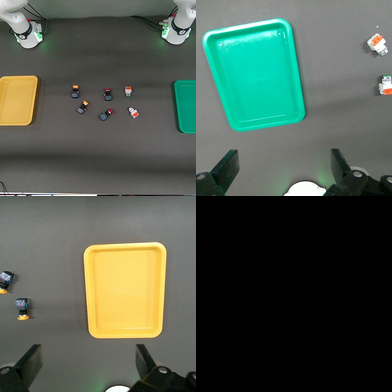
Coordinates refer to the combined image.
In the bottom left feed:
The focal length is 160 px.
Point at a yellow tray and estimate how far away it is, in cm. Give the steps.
Location: (125, 289)
Endpoints: (124, 243), (127, 338)
Size in the image = √((127 - 124)² + (338 - 243)²) = 95 px
Actual size ≈ 33.4 cm
Distance from the camera = focal length · actual size / size in the image = 160 · 33.4 / 95 = 56.3 cm
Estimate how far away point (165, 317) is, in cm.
58.7
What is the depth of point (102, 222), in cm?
52.3
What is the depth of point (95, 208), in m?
0.514
